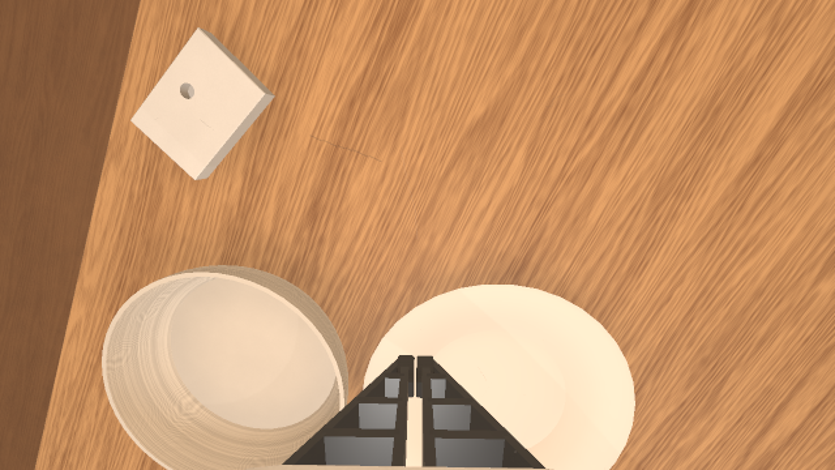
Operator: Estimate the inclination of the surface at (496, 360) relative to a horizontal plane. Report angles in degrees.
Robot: 0 deg
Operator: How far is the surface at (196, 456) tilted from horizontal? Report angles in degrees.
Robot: 80 deg
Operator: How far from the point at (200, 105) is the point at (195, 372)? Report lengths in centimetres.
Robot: 17 cm
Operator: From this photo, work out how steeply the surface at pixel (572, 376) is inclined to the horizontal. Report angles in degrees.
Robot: 26 deg
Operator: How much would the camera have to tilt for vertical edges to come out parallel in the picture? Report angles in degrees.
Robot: 76 deg
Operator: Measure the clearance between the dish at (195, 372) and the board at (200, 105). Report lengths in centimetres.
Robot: 5 cm
